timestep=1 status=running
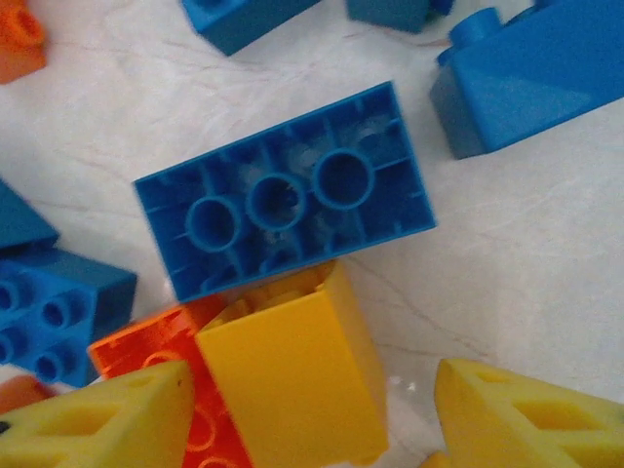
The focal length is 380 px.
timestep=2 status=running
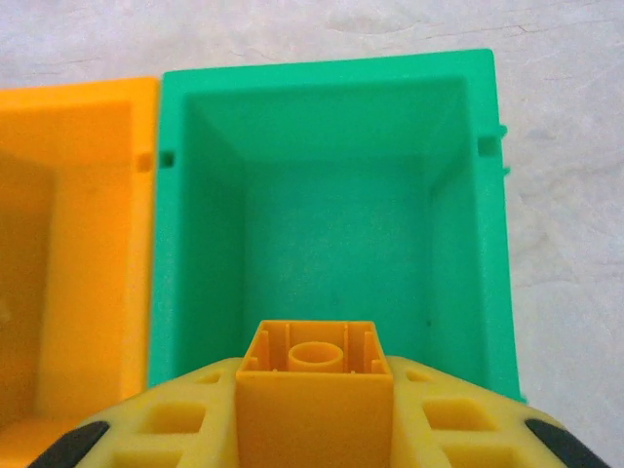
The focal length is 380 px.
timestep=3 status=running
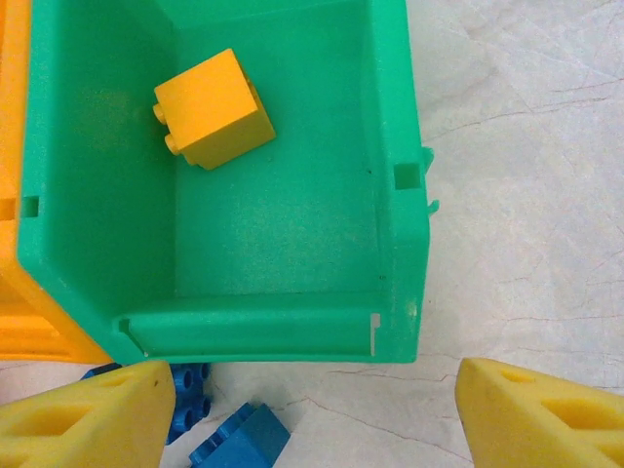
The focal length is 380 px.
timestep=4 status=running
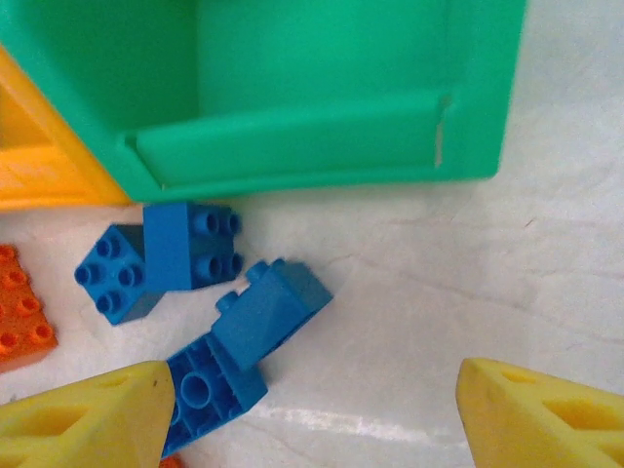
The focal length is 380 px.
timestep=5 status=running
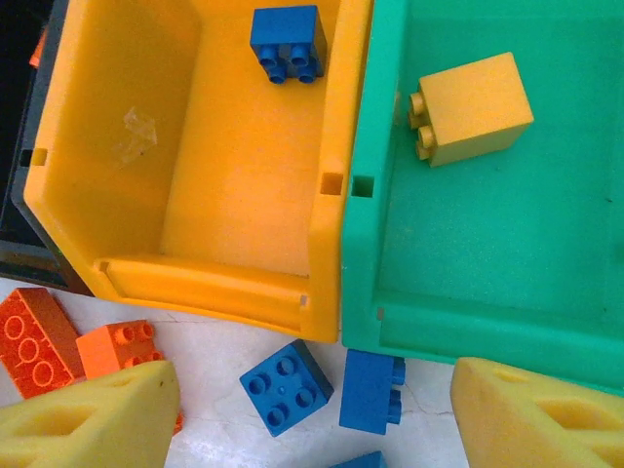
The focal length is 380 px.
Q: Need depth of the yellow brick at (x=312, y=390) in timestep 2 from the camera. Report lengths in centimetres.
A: 7.2 cm
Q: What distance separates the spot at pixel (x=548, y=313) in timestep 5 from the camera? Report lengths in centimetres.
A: 16.9 cm
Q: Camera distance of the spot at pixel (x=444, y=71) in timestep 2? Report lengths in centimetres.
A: 12.9 cm
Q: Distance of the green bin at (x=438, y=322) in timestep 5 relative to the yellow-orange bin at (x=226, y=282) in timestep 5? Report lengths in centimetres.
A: 8.5 cm
